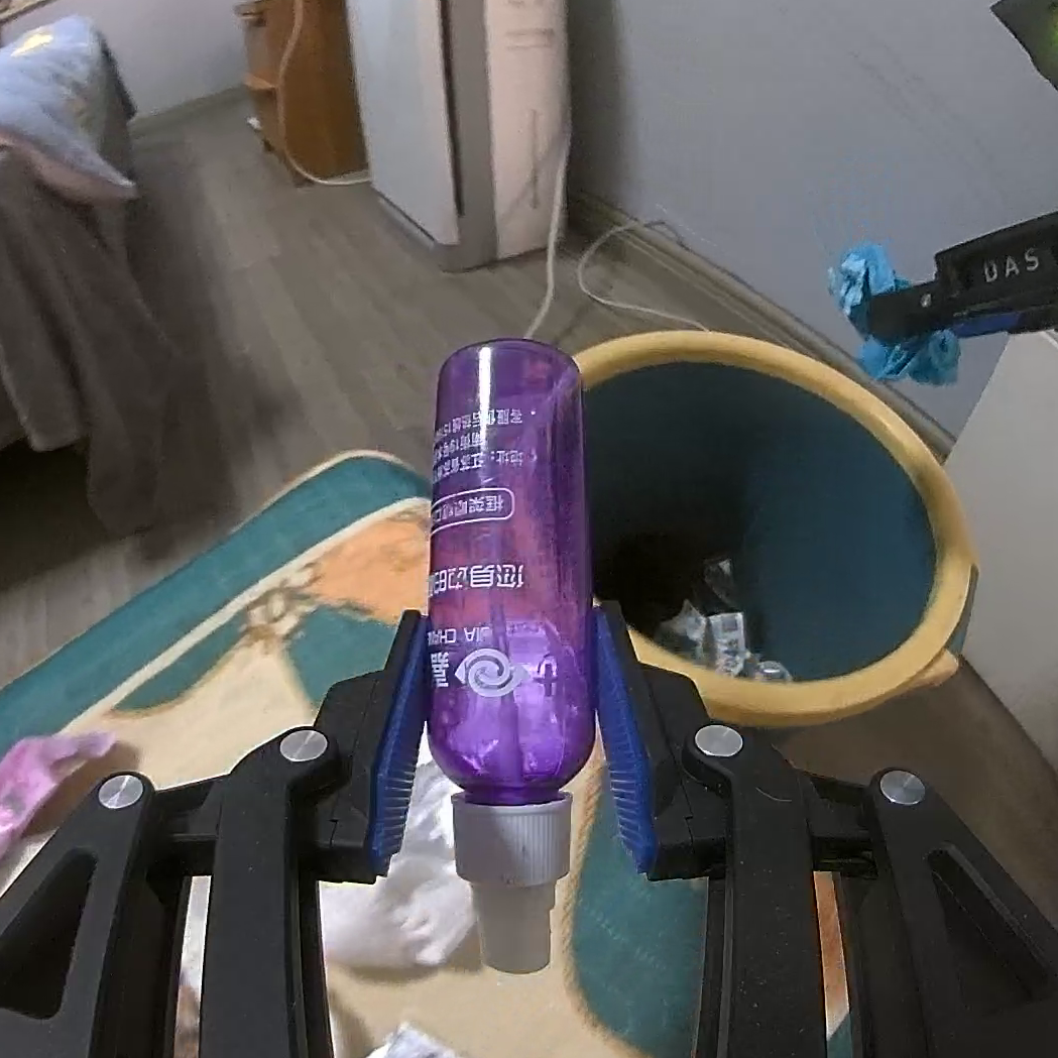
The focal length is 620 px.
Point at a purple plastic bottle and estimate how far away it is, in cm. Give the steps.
Location: (506, 555)
Edges: (430, 656), (590, 656)
Span in pixels = 590 − 430 = 160 px
Physical span ≈ 2.8 cm
Depth = focal length × physical span / span in pixels = 620 × 2.8 / 160 = 10.8 cm
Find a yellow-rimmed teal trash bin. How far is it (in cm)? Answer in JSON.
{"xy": [943, 512], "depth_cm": 28.2}
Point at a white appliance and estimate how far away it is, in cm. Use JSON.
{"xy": [484, 99], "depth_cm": 78.6}
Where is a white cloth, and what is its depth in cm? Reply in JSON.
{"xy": [403, 908], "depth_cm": 18.0}
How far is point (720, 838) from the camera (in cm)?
6.3
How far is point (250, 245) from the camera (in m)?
1.111
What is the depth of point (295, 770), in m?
0.070
